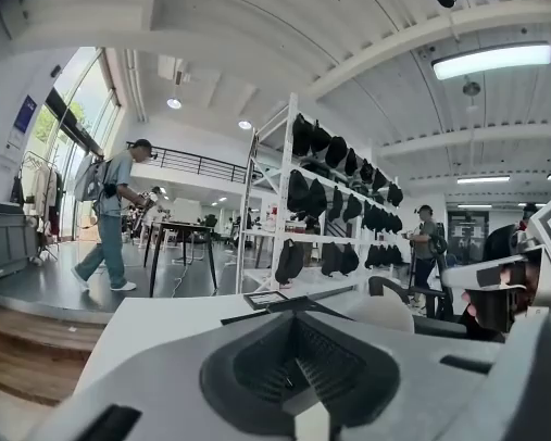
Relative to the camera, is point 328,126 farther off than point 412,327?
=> Yep
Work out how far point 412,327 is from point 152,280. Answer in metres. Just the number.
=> 1.86
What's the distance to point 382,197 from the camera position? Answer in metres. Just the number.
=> 1.93
